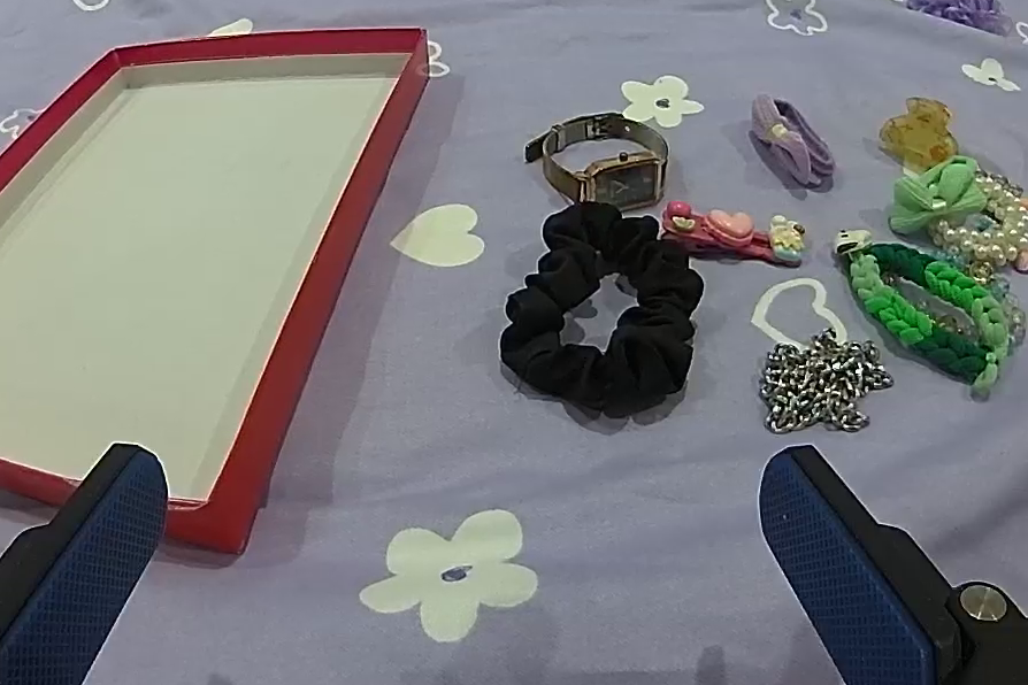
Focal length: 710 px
1. Is the black scrunchie narrow enough to fit in the gripper, which opens to 10 cm? Write 1 for yes and 0 for no.
1
2. Judging by the image, which way, down or up, should the pink clip go to reach the black scrunchie?
Down.
